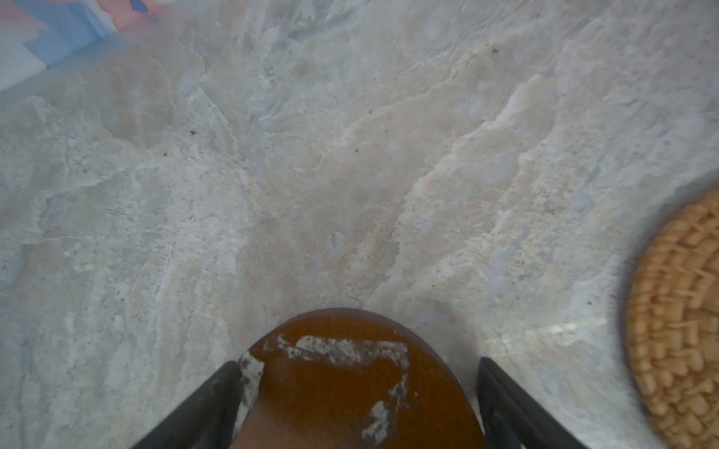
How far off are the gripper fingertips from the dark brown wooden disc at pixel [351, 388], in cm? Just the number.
1.4
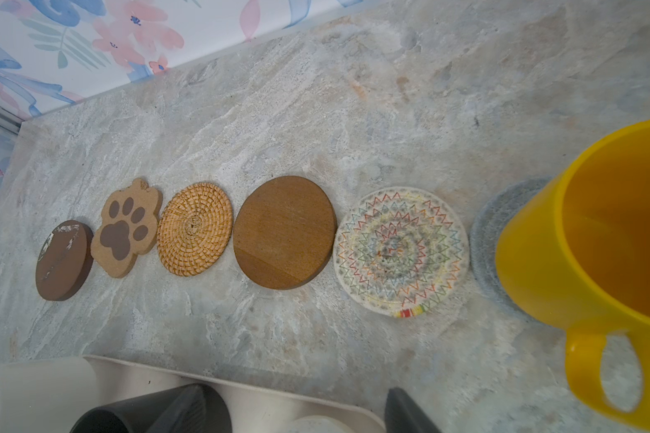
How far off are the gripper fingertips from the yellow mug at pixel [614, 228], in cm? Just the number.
23.1
